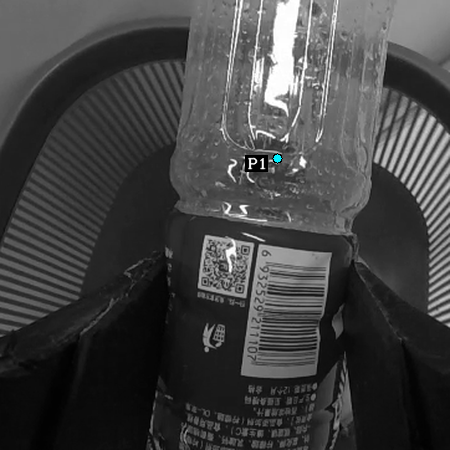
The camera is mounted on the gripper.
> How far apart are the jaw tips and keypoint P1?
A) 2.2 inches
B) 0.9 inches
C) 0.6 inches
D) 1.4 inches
D
